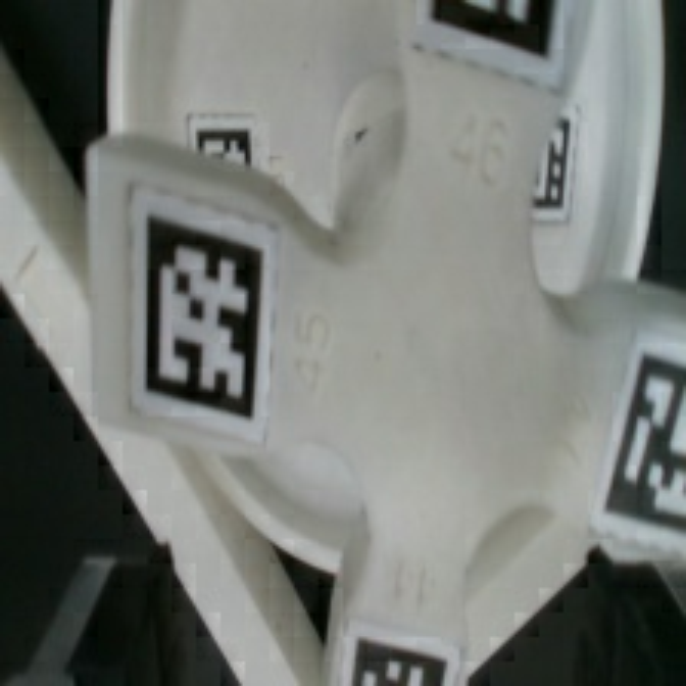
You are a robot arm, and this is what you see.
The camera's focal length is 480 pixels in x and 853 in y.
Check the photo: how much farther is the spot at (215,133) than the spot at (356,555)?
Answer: Something like 8.5 cm.
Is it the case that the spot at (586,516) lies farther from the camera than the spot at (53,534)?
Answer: no
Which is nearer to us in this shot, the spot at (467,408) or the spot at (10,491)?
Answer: That would be the spot at (467,408).
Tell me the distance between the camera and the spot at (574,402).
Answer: About 9.0 cm from the camera.
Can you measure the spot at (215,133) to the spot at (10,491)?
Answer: About 13.6 cm, straight-line.
